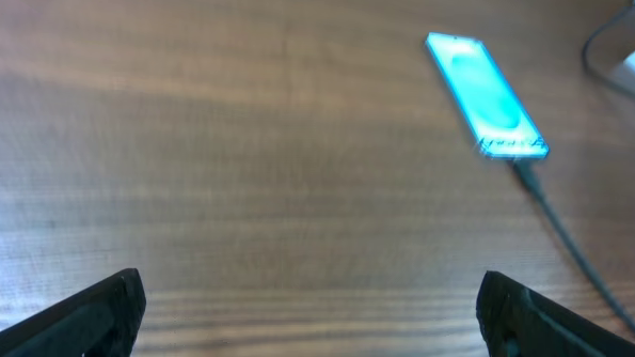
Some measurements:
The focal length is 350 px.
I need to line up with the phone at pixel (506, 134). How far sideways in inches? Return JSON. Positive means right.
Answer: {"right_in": 6.0}
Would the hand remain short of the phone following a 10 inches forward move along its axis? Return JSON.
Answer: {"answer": false}
